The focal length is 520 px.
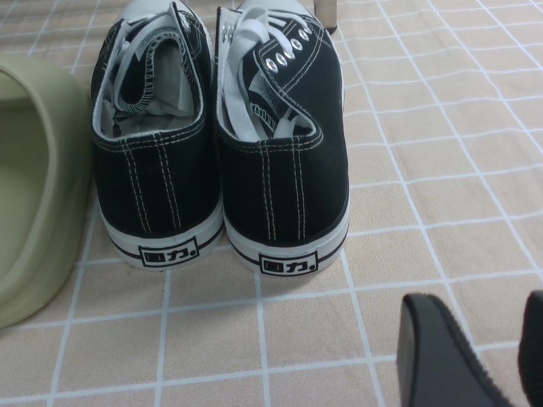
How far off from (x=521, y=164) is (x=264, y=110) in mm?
196

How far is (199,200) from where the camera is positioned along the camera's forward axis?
0.944 ft

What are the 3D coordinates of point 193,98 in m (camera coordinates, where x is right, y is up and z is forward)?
(-0.041, 0.055, 0.274)

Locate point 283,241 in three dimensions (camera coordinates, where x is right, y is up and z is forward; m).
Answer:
(0.006, -0.020, 0.277)

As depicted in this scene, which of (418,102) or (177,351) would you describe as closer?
(177,351)

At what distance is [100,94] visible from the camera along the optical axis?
0.895 feet

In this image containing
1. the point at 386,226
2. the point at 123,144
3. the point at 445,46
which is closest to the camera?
the point at 123,144

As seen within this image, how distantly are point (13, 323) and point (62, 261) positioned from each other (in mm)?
42

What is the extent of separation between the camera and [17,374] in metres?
0.265

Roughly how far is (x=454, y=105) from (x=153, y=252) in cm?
25.9

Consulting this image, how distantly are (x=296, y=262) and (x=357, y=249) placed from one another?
4.2 centimetres

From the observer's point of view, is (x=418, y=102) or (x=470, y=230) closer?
(x=470, y=230)

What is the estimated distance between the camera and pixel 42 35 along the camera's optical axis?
59.3 centimetres

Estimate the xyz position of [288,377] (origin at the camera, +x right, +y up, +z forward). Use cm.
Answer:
(0.8, -8.3, 24.8)

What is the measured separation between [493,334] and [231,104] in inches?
6.72

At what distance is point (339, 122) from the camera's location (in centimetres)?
27.3

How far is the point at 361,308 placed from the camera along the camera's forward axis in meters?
0.274

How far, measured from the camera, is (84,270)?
31.4cm

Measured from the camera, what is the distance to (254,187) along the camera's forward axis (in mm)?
262

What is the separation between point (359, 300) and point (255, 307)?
0.055 metres

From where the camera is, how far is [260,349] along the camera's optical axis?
26.1 cm

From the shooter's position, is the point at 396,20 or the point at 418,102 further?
the point at 396,20

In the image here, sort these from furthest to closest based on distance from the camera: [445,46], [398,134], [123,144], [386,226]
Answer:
[445,46] → [398,134] → [386,226] → [123,144]
